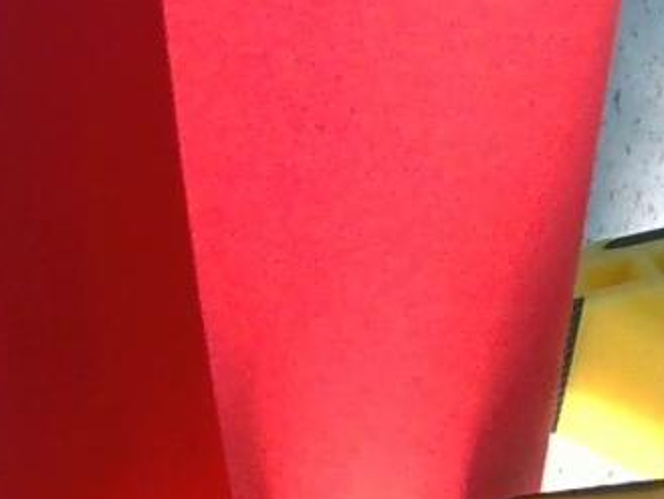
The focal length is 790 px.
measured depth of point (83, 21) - 7 cm
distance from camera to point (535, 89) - 10 cm
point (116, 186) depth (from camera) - 7 cm
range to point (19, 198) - 7 cm
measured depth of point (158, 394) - 8 cm
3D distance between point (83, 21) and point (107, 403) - 4 cm
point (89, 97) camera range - 7 cm
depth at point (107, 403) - 8 cm
